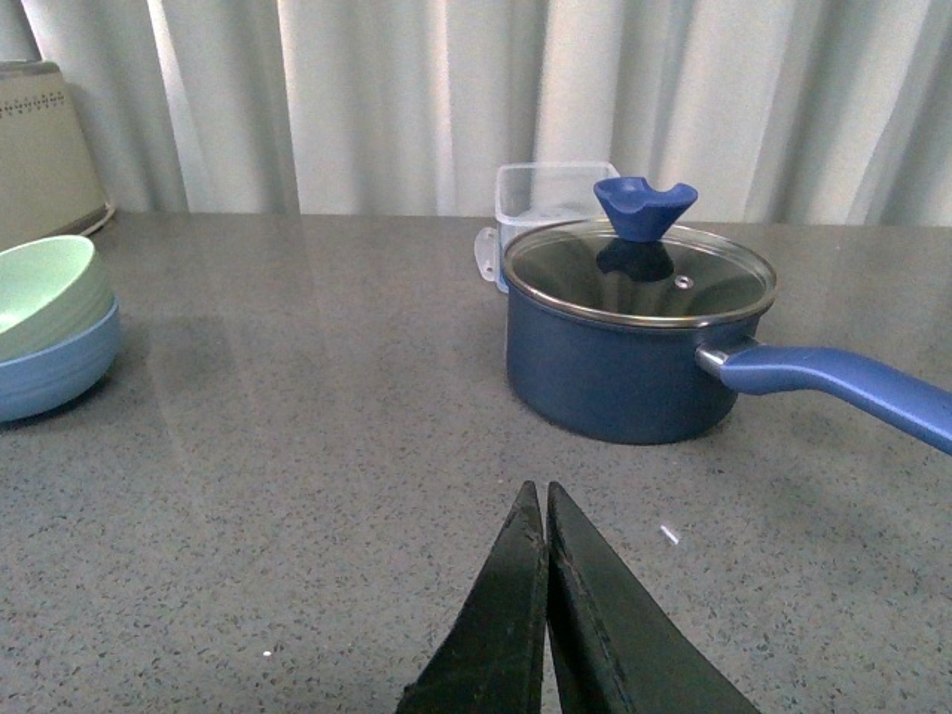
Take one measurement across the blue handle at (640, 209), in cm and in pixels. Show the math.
Real size ~ 4.8 cm
Edge pixels: (603, 209), (686, 209)
Size in pixels = 686 - 603 = 83 px
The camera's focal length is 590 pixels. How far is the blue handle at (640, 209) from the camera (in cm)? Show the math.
Depth = focal length * real size / size in pixels = 590 * 4.8 / 83 = 34.1 cm
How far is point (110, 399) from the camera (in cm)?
40.9
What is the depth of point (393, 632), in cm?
25.5
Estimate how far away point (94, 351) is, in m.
0.38
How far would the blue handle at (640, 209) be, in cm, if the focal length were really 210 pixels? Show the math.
Depth = focal length * real size / size in pixels = 210 * 4.8 / 83 = 12.1 cm
